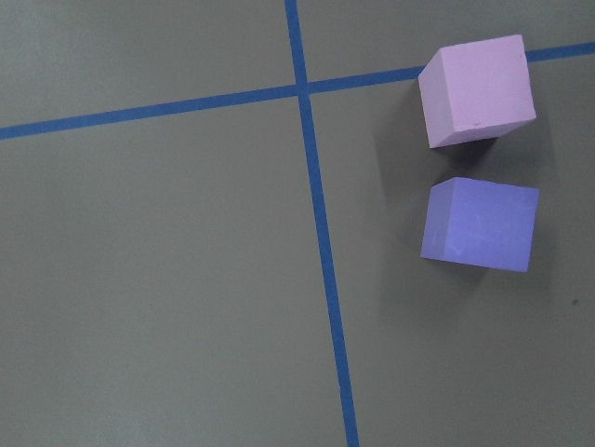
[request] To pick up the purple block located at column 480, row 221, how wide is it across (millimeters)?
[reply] 80mm.
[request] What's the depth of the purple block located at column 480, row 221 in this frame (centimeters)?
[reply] 30.7cm.
